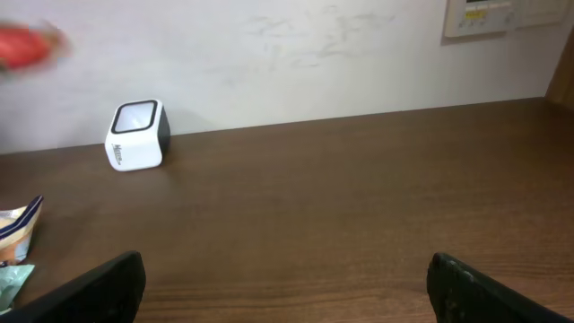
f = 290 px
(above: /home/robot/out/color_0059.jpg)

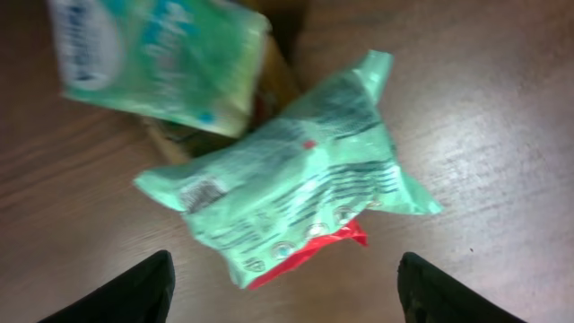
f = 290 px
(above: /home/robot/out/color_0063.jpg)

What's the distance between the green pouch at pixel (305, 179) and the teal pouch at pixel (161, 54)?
2.8in.
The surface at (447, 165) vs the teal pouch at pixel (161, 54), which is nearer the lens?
The teal pouch at pixel (161, 54).
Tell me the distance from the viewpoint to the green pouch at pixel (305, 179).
4.6in.
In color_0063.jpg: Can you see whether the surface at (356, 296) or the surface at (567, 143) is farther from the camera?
The surface at (356, 296).
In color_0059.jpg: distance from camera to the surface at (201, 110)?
24.0in.
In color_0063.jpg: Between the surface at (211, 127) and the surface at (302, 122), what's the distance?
1.5in.
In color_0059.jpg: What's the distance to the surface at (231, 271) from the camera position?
11.9in.
